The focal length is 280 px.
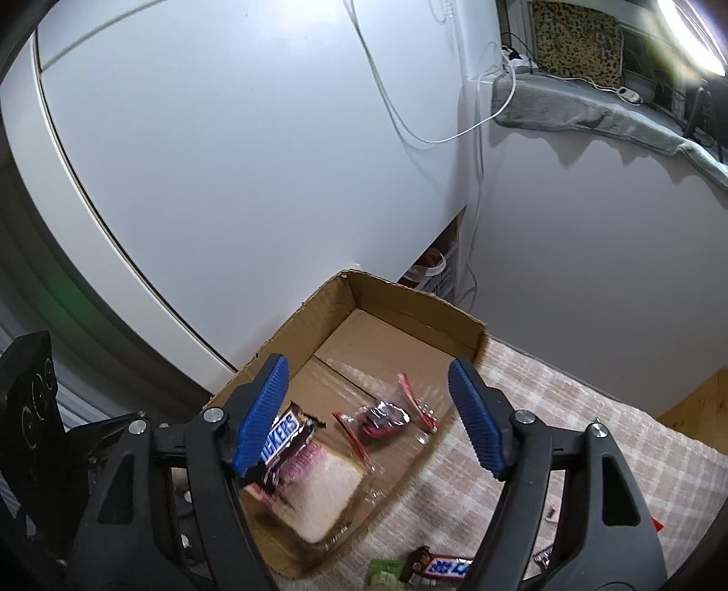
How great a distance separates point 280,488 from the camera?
0.172 metres

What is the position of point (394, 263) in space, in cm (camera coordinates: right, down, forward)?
(5.1, -4.5, 49.7)

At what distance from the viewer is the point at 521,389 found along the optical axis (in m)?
0.225

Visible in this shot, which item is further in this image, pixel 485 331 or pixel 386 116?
pixel 386 116

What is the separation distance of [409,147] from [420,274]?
0.347 metres

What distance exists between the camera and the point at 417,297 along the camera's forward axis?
25.3 centimetres

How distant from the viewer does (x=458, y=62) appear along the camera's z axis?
0.395 metres

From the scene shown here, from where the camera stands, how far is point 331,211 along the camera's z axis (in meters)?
0.335

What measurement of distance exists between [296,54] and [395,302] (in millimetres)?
277

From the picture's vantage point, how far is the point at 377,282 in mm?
277

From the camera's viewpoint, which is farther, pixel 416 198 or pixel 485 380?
pixel 416 198

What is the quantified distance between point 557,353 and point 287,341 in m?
0.850

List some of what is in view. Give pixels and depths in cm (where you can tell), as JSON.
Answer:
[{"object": "dark red snack", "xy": [382, 416], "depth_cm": 20.9}, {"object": "small bar", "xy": [436, 565]}, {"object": "open cardboard box", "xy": [409, 296], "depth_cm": 26.0}]

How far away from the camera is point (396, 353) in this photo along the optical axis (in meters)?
0.279

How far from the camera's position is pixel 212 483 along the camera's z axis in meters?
0.044

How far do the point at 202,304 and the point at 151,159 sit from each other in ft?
0.484

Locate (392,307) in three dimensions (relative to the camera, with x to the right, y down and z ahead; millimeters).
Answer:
(27, 19, 287)

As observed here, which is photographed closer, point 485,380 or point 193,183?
point 193,183
